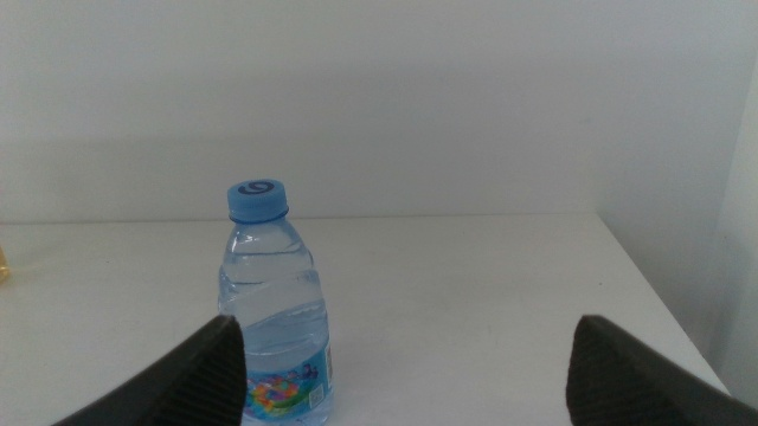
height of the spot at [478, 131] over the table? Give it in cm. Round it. approximately 10 centimeters
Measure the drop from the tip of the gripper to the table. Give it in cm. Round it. approximately 19 centimeters
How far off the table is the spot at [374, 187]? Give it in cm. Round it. approximately 4 centimeters
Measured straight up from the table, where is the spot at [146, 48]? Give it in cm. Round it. approximately 21 centimeters
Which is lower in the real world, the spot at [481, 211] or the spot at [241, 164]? the spot at [481, 211]
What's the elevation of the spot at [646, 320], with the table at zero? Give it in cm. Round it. approximately 0 centimeters
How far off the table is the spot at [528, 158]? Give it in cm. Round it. approximately 7 centimeters
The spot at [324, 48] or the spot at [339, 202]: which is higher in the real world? the spot at [324, 48]
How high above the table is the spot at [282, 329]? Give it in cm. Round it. approximately 8 centimeters
